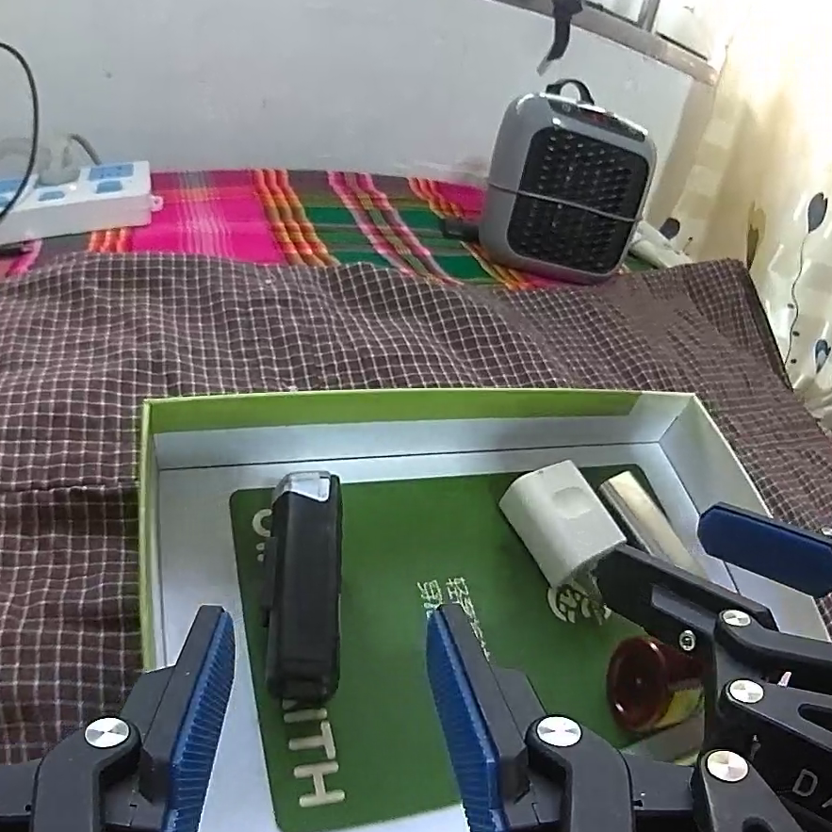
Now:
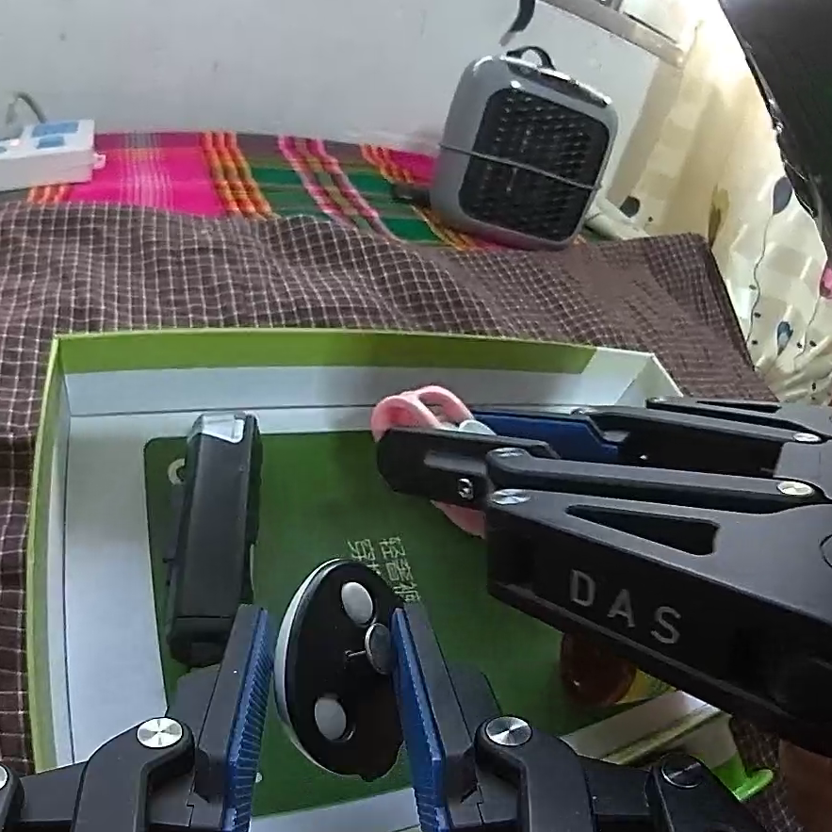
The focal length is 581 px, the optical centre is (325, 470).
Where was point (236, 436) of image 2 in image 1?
[323, 495]
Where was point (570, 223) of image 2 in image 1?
[614, 256]
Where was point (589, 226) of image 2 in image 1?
[632, 253]
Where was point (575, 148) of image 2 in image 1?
[616, 182]
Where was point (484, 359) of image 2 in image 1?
[542, 408]
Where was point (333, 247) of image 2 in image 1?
[391, 294]
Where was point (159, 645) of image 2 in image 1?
[255, 685]
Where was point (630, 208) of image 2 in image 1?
[671, 229]
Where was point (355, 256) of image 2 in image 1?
[413, 303]
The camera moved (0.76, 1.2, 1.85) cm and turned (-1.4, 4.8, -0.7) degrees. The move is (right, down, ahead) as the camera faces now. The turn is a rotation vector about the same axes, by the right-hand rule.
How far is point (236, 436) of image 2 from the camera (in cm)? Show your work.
Match in image 1: (323, 495)
Lens distortion: small
With the camera's turn undone = (323, 495) rotated by (1.4, -4.8, 0.7) degrees = (274, 481)
Parallax in y = 481 - 436 = 45 px
Pixels from centre = 481 - 470 = 11 px
Depth = (focal length * move down - pixels from centre * move ahead) / parallax = (581 * 1.2 - 11 * 1.85) / 45 = (697.2 - 20.35) / 45 = 676.85 / 45 = 15.0 cm
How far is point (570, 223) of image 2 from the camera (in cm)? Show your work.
Match in image 1: (614, 256)
Lens distortion: too large to triangulate
Depth ≈ 35.5 cm
